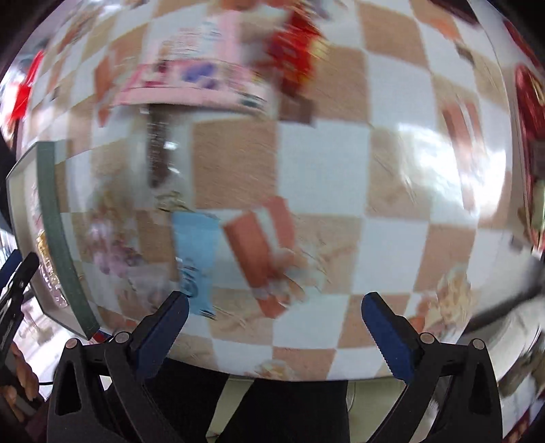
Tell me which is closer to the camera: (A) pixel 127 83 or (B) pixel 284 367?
(A) pixel 127 83

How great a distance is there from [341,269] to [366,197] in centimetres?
5.7

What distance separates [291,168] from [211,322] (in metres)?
0.154

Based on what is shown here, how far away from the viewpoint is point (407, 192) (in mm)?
128

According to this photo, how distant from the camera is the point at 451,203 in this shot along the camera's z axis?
0.123m

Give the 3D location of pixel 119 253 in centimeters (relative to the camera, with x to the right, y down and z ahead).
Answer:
(-15.4, 2.5, 17.0)

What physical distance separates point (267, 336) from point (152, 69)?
0.241 meters

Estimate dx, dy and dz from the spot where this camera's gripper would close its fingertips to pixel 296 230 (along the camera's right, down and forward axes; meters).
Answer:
(0.016, -0.035, 0.017)

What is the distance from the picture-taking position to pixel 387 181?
0.129m

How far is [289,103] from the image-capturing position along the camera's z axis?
0.118 meters

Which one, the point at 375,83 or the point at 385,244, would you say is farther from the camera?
the point at 385,244

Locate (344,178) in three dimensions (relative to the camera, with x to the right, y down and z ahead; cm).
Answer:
(4.9, -3.4, 13.3)

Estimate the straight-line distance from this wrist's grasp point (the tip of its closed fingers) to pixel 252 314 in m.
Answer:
0.061

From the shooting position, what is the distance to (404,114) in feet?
0.356

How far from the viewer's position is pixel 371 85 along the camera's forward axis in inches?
4.12

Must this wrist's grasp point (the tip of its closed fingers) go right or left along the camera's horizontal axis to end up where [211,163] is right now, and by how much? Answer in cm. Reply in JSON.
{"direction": "left", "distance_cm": 4.3}

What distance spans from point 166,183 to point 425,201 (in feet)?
0.649

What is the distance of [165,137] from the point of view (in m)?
0.131

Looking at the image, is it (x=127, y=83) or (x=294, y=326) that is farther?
(x=294, y=326)

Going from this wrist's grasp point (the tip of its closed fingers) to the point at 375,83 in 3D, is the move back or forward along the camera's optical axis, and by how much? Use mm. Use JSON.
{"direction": "back", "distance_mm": 26}

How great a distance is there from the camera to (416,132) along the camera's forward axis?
111 millimetres

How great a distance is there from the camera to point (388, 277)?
0.152 metres

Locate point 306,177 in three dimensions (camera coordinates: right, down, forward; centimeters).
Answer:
(2.3, -3.4, 13.6)

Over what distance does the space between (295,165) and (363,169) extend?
4.7cm

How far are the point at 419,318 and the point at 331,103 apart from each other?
0.210m
